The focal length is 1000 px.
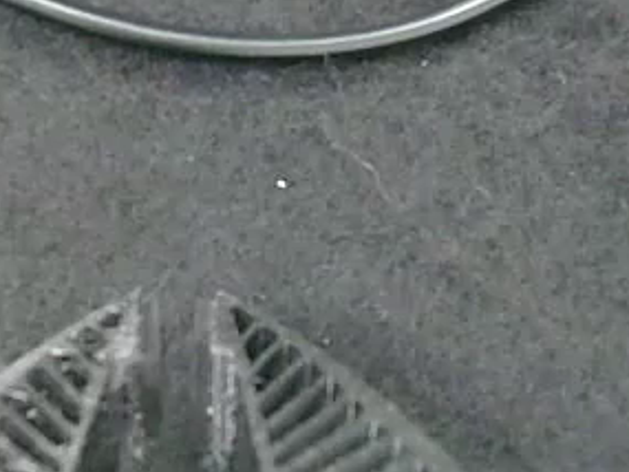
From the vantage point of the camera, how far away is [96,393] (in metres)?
0.107

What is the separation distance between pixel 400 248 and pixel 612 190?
0.105 feet

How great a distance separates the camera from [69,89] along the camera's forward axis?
0.133 meters

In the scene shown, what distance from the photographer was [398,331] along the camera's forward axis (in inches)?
5.53

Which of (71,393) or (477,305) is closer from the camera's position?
(71,393)

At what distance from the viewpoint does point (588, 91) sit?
0.147 m

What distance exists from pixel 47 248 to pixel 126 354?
26 mm

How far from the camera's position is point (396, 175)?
0.141 m

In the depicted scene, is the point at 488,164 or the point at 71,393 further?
the point at 488,164

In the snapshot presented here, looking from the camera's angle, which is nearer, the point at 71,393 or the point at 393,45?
the point at 71,393

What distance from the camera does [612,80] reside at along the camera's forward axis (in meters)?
0.148

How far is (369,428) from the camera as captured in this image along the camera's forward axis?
0.341ft

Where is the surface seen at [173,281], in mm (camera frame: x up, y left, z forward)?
(-6, 19, 135)

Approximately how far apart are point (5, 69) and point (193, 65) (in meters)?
0.026

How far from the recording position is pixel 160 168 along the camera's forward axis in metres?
0.135

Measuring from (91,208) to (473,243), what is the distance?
2.10 inches

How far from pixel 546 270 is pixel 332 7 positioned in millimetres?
48

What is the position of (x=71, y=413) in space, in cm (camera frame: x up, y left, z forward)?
(-1.9, 2.6, 10.5)

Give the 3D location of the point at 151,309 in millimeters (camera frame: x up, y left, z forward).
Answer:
(-10, 21, 128)

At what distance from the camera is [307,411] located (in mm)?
108
